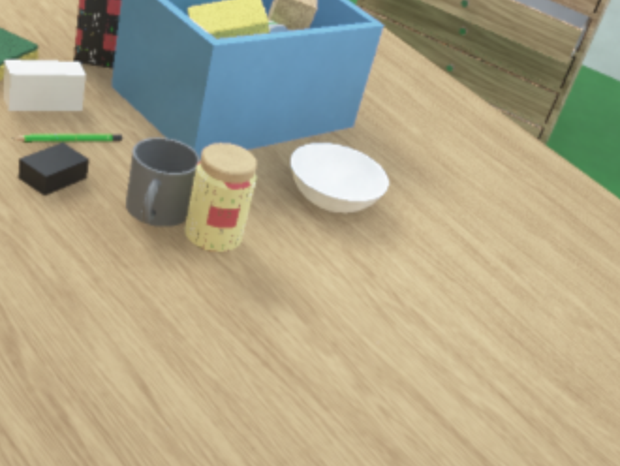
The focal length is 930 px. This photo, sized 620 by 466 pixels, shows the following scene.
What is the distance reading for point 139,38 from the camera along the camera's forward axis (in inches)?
50.20

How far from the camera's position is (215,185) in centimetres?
104.9

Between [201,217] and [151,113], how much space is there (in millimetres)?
280

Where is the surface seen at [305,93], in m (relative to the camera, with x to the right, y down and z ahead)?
(-0.005, -0.196, 1.320)

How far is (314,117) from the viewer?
1.37 metres

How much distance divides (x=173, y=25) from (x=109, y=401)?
0.53m

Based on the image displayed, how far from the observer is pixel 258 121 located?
129.1 cm

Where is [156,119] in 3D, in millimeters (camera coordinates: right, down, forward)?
(-206, -154, 1292)

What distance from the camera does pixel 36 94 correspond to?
4.097ft

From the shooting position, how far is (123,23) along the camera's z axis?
1.30m

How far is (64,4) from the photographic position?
5.027 ft

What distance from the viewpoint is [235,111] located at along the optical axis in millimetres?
1251

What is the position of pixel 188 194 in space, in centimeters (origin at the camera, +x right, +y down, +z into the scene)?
(-14.2, -4.5, 111.8)

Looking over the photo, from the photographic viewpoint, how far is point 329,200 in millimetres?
1189
